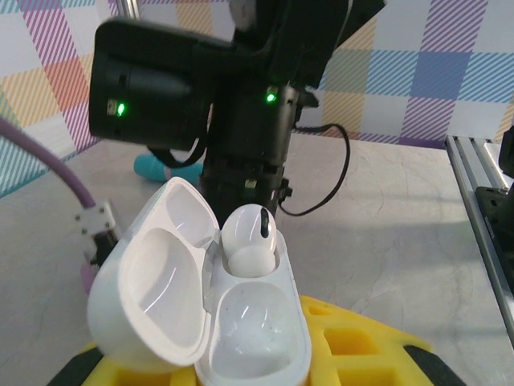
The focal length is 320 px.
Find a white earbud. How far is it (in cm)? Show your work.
Position in the image: (249, 232)
Edges: (222, 243), (275, 239)
Apparent size = sqrt((275 - 222)^2 + (243 - 239)^2) = 53 px
True size ≈ 1.4 cm
Distance = focal length * true size / apparent size = 320 * 1.4 / 53 = 8.5 cm
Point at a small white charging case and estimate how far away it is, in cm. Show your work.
Position in the image: (169, 310)
Edges: (112, 250), (310, 360)
Apparent size = sqrt((310 - 112)^2 + (360 - 250)^2) = 227 px
True size ≈ 4.1 cm
Distance = focal length * true size / apparent size = 320 * 4.1 / 227 = 5.8 cm
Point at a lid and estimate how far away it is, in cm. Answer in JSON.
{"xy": [165, 267], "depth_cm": 6.5}
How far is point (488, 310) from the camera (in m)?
0.313
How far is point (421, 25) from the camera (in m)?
0.579
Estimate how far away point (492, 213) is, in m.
0.426
